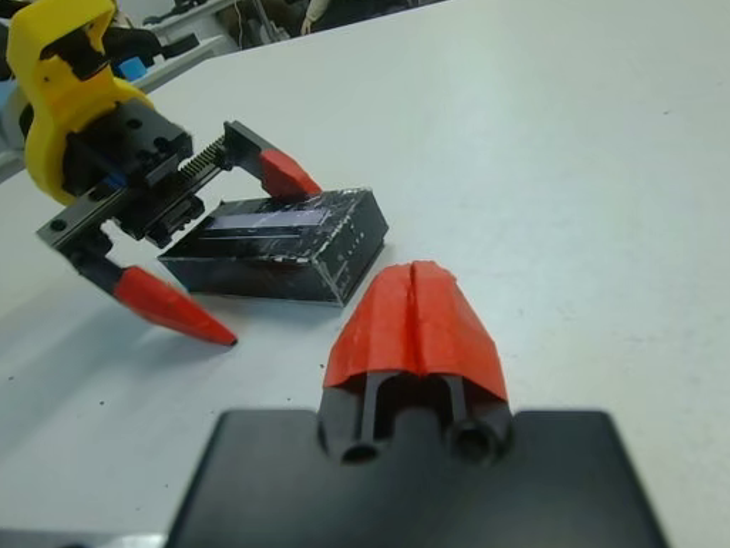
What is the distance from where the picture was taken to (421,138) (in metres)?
0.302

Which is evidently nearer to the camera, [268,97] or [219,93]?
[268,97]

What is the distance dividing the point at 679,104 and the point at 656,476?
8.45 inches

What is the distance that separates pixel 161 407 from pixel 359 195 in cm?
12.8

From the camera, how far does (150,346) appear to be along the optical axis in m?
0.225

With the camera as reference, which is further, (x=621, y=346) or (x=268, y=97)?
(x=268, y=97)

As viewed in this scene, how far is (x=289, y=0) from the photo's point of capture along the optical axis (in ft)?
8.691

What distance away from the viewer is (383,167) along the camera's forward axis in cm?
28.8

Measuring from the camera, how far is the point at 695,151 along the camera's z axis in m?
0.189

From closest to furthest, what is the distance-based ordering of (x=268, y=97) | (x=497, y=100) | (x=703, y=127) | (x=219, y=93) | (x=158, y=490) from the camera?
1. (x=158, y=490)
2. (x=703, y=127)
3. (x=497, y=100)
4. (x=268, y=97)
5. (x=219, y=93)

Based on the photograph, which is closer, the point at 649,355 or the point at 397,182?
the point at 649,355

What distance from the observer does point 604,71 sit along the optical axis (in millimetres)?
284

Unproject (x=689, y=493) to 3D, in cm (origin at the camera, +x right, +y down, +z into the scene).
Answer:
(7.9, 5.3, 9.1)

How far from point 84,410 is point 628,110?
0.320m

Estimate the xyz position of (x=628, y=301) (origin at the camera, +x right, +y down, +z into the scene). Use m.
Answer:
(0.092, 0.009, 0.140)

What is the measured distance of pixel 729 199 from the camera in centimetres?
15.9

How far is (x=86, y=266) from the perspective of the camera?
20.1 cm

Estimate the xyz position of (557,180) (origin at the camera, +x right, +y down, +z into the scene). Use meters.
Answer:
(0.097, -0.047, 0.210)

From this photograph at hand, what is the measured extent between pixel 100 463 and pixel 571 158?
0.258m

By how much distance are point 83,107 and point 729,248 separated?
281mm

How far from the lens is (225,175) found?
14.80 inches

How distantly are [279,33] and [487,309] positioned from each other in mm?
2971

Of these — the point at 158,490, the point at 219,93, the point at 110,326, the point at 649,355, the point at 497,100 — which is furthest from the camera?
the point at 219,93
